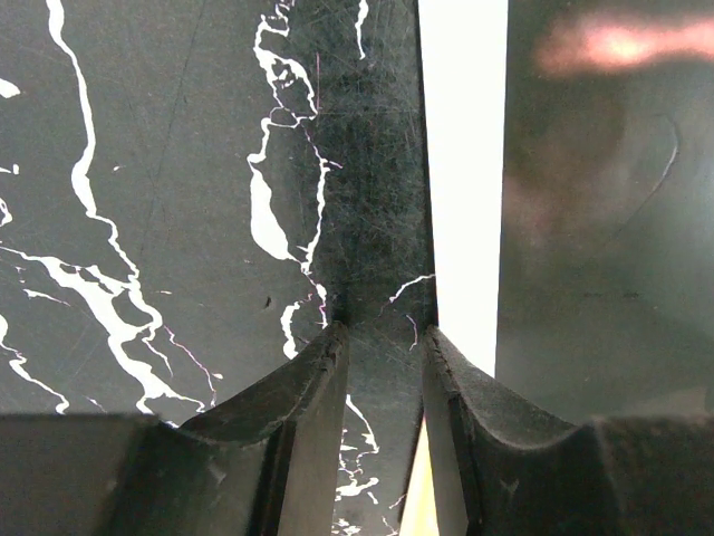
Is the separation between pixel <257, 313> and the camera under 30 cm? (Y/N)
Y
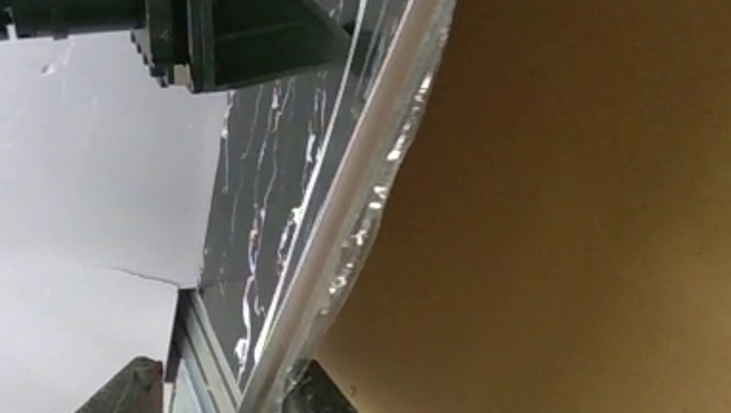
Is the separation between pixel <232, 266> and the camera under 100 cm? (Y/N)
Y
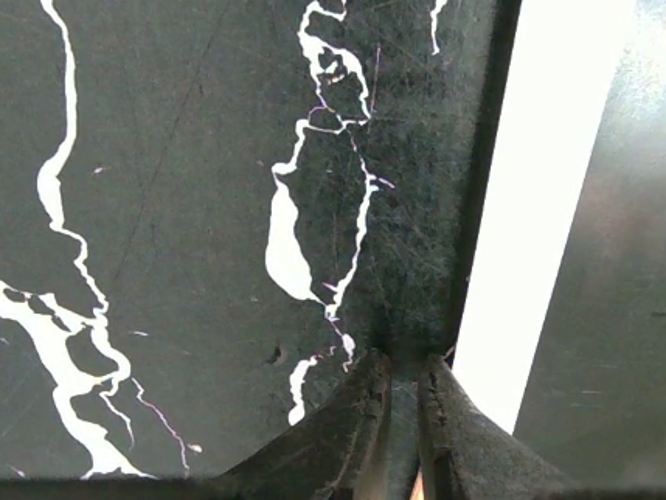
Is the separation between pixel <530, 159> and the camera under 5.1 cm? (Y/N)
N
